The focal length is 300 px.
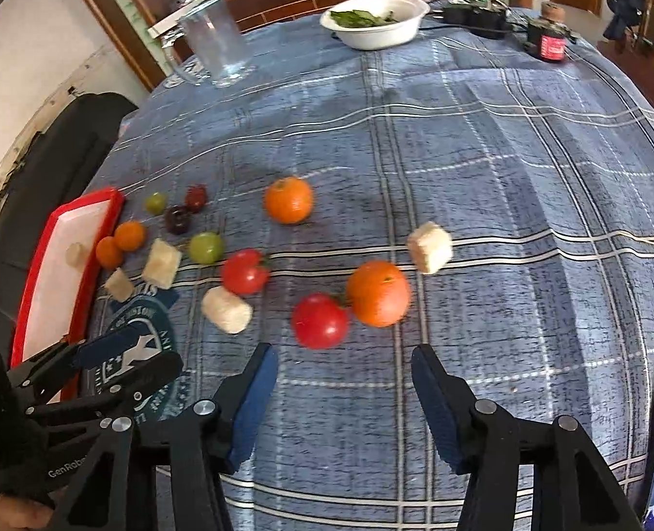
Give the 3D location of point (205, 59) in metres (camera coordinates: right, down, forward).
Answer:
(-0.192, -0.319, 0.352)

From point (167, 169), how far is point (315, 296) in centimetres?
28.4

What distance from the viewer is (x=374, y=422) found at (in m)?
0.146

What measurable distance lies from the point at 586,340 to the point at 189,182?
0.373 m

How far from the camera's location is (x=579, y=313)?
131 mm

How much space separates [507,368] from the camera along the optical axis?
136mm

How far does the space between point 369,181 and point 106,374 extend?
29.0 centimetres

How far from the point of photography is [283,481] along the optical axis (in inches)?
5.46

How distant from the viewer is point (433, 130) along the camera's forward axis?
225mm

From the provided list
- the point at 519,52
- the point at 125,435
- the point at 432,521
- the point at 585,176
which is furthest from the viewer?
the point at 519,52

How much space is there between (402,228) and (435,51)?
0.846 ft

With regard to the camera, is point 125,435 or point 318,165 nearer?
point 125,435

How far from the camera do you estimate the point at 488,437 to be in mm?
56

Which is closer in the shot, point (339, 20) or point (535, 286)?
point (535, 286)

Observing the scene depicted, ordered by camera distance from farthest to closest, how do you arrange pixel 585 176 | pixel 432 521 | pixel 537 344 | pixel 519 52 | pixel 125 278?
pixel 519 52 → pixel 125 278 → pixel 585 176 → pixel 537 344 → pixel 432 521

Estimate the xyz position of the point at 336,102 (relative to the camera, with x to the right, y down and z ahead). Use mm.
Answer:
(8, -172, 281)

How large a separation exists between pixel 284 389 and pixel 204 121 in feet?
1.041

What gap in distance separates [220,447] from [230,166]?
0.862 ft

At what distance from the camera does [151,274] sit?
216mm

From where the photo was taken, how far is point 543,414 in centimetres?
11.6

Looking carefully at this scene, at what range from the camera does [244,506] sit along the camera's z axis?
0.133 metres

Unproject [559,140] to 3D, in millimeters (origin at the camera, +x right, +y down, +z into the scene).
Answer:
(204, -114, 188)

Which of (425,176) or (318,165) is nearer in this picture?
(425,176)
